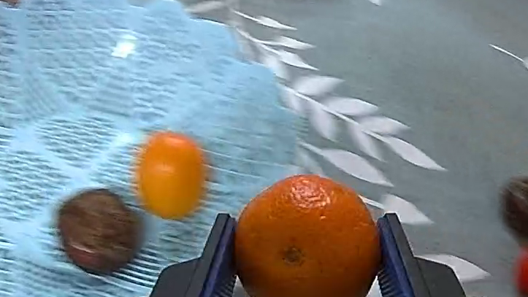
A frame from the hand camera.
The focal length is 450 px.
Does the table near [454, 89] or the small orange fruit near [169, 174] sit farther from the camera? The table
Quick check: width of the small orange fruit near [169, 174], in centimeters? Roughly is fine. 4 cm
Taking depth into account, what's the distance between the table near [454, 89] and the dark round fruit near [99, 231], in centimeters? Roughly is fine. 29 cm
